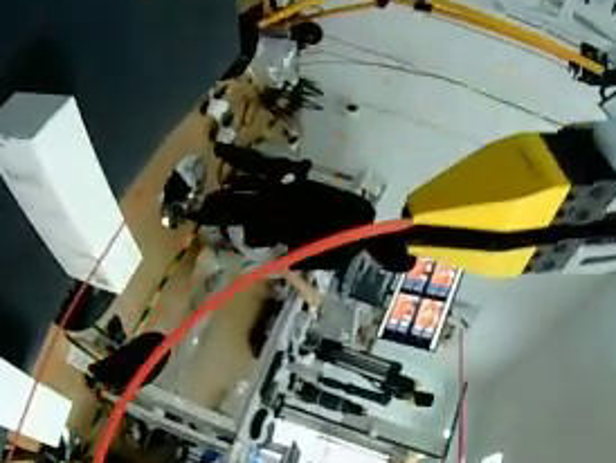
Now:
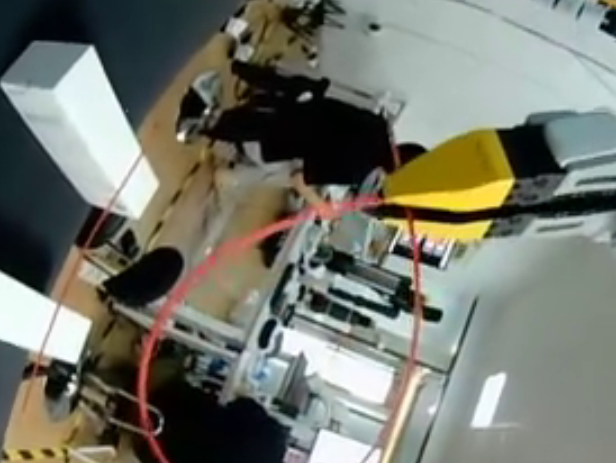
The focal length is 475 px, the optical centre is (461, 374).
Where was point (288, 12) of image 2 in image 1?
[268, 93]
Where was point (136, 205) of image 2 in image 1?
[118, 278]
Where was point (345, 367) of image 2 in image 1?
[338, 457]
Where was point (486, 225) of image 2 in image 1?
[529, 254]
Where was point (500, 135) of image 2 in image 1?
[545, 139]
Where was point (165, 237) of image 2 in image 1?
[152, 323]
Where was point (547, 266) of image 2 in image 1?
[535, 341]
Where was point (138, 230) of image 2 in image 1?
[124, 315]
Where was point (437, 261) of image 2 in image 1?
[427, 344]
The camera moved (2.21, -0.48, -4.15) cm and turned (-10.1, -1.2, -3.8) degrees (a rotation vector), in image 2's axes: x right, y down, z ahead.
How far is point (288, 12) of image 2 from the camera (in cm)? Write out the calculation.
Match in image 1: (268, 93)
Lens distortion: too large to triangulate
Estimated depth ≈ 189.6 cm
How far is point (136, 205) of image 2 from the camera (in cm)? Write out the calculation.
Match in image 1: (118, 278)
Lens distortion: too large to triangulate
Estimated depth ≈ 48.9 cm
